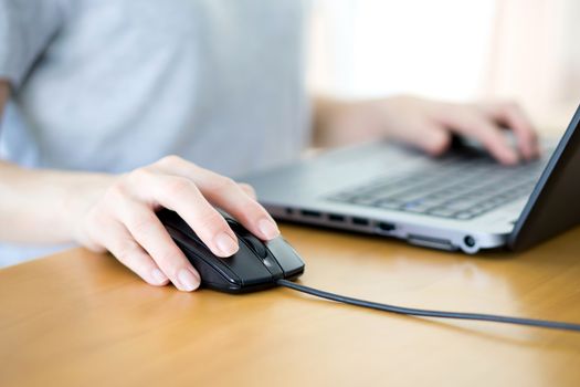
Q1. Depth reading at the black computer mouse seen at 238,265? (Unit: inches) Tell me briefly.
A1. About 30.7 in.

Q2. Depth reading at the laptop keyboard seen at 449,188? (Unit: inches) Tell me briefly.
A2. About 38.6 in.

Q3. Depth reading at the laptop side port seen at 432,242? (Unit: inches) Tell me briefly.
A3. About 34.0 in.

